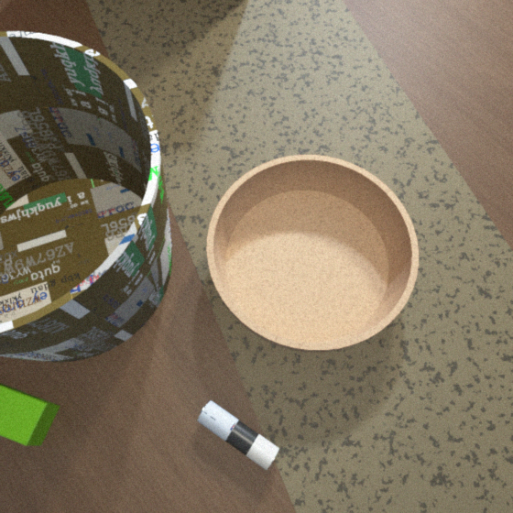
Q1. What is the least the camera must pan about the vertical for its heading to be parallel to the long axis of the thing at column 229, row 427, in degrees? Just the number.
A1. 59

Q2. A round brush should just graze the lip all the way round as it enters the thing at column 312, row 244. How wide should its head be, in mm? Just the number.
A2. 126

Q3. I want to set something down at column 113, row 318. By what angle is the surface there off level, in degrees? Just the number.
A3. 84

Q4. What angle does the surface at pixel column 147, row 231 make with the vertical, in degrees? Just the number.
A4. 4

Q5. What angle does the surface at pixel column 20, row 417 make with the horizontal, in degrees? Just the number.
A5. 0

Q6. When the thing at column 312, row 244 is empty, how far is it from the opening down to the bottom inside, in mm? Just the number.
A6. 30

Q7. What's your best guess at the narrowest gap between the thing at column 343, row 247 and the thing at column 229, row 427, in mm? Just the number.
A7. 48

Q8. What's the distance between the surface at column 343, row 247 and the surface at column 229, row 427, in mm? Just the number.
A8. 143

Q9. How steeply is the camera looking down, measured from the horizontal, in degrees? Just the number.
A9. 68

